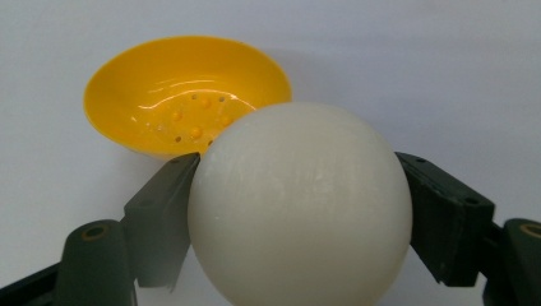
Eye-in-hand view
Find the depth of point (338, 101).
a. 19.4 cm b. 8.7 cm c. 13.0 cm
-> a. 19.4 cm
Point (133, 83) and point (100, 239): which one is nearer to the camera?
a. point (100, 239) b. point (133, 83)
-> a. point (100, 239)
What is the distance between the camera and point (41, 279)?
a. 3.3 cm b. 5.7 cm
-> b. 5.7 cm
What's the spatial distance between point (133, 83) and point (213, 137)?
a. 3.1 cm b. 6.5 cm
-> b. 6.5 cm
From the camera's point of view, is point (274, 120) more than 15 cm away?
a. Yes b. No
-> b. No
